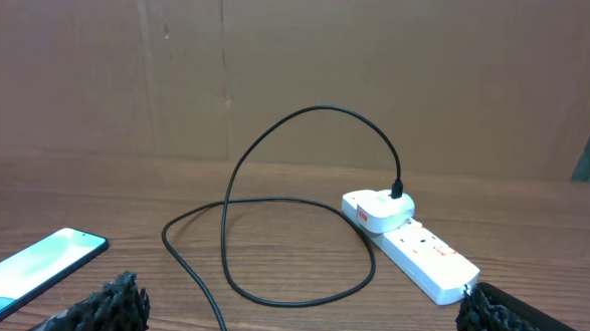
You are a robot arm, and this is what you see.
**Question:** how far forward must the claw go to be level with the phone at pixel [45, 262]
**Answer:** about 8.1in

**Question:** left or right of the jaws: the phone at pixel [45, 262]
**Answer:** left

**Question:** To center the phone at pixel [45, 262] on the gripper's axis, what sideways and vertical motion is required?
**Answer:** left: 11.4in and down: 6.1in

